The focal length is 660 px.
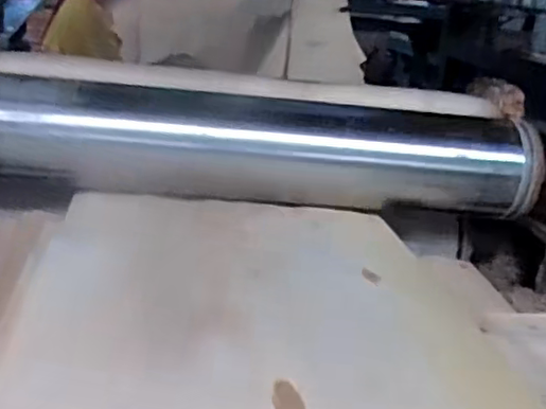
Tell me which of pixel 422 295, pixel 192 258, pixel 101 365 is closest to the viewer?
pixel 101 365

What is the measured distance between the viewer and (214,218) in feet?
3.71

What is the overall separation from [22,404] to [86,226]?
464 mm

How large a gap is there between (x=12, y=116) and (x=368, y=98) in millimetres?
700

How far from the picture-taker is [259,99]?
1340mm

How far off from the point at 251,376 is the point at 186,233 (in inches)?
14.82

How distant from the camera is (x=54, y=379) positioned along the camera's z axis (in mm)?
729

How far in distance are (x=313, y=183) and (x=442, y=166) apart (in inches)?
10.28

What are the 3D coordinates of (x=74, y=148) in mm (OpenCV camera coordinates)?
(-397, -112, 1294)

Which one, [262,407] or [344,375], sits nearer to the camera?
[262,407]

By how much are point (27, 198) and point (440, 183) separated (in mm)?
910

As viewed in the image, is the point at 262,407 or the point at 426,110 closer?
the point at 262,407

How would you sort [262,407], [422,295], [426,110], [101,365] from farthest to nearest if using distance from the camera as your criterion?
1. [426,110]
2. [422,295]
3. [101,365]
4. [262,407]

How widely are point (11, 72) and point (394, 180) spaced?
2.643ft

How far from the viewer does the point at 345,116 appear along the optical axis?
134.4cm

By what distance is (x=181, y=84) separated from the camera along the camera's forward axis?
133.6 centimetres

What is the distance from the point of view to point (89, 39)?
98.91 inches

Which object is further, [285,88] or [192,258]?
[285,88]

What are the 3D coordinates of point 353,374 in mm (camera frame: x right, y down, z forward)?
(95, 202, 787)

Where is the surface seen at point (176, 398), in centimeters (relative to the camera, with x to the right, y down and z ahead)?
(-10.4, 21.0, 70.5)

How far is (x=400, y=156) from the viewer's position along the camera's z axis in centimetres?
134.9

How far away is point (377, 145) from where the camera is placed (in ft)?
4.44

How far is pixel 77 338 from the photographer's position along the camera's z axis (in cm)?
80.8
